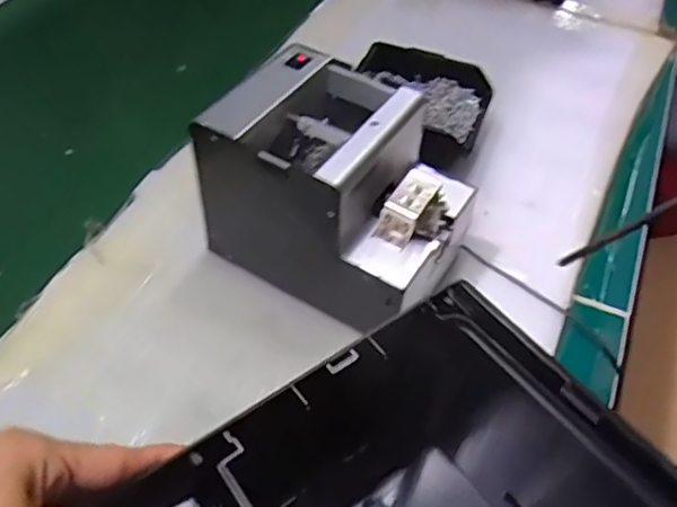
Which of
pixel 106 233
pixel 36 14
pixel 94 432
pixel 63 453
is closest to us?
pixel 63 453

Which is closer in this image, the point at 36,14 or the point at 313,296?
the point at 313,296

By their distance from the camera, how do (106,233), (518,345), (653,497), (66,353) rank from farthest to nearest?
(106,233) > (66,353) > (518,345) > (653,497)

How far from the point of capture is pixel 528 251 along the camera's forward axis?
572 mm

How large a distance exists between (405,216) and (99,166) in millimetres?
809

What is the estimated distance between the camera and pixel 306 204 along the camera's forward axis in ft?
1.42

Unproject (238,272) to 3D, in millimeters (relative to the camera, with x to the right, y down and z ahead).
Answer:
(-83, 15, 536)

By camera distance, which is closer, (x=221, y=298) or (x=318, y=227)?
(x=318, y=227)

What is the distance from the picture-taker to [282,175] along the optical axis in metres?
0.42

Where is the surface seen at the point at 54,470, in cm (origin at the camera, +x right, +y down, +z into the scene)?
(-11.4, 8.7, 26.0)

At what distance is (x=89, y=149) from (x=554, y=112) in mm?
772

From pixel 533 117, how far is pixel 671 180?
2.011 ft

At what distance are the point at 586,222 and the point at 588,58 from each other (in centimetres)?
27.3

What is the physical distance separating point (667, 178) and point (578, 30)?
19.26 inches

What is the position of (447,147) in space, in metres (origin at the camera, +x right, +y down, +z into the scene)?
(0.100, -0.098, 0.592)

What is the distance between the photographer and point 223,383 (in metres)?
0.47

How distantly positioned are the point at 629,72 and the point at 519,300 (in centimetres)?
39.0

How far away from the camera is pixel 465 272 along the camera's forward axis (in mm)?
557

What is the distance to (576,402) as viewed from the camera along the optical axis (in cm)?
31.4

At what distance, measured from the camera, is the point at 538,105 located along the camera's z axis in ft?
2.34

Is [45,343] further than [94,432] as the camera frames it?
Yes

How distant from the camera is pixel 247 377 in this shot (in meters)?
0.47

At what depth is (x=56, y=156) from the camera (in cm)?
106.0
